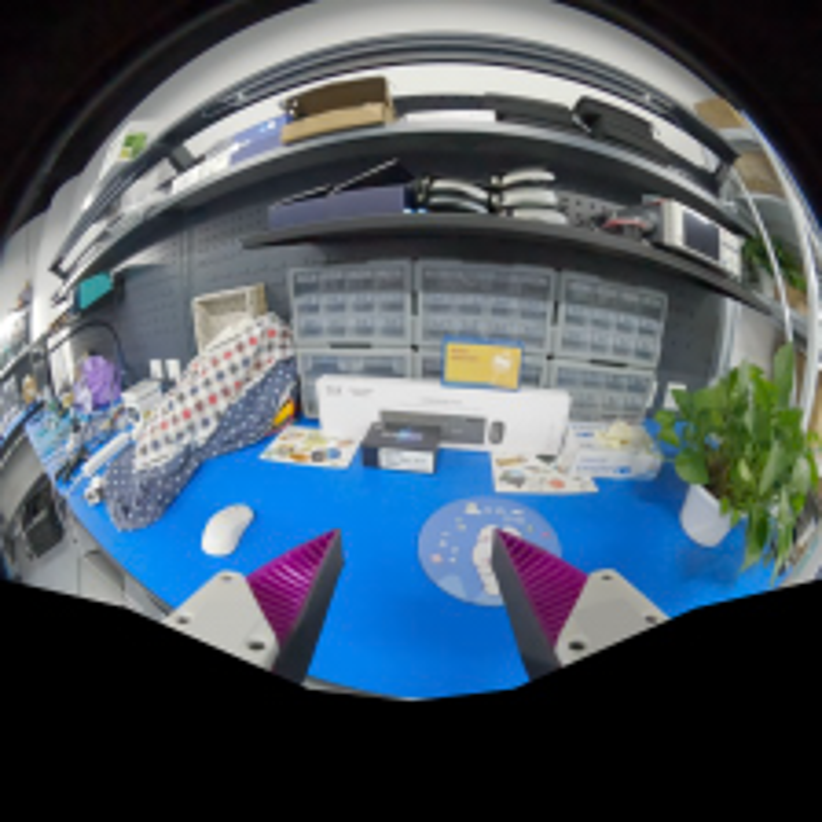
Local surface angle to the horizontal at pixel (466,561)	1 degree
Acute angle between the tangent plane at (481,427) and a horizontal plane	89 degrees
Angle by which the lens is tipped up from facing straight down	64 degrees
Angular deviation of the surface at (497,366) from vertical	2 degrees
